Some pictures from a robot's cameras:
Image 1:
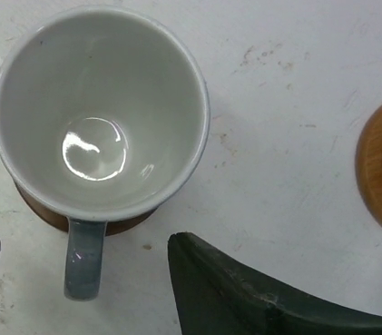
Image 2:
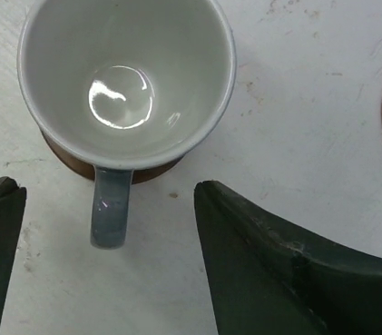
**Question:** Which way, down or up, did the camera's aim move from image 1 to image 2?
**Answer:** Down

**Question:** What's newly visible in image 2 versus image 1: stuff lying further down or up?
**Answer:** Down

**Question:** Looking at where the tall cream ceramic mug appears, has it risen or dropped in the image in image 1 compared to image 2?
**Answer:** Dropped

